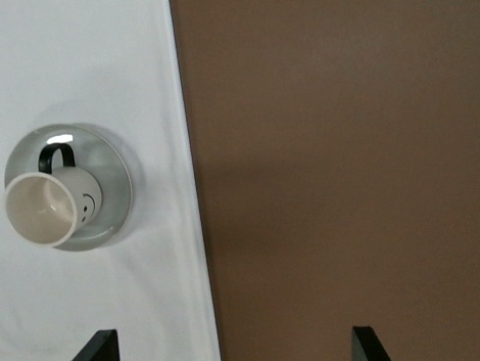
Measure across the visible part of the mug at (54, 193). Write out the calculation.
Physical size ≈ 11.2 cm
Edges: (14, 227), (84, 170)
Size in pixels = sqrt((84 - 14)^2 + (227 - 170)^2) = 90 px
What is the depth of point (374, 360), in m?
0.121
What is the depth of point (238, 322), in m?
0.599
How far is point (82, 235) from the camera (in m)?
0.576
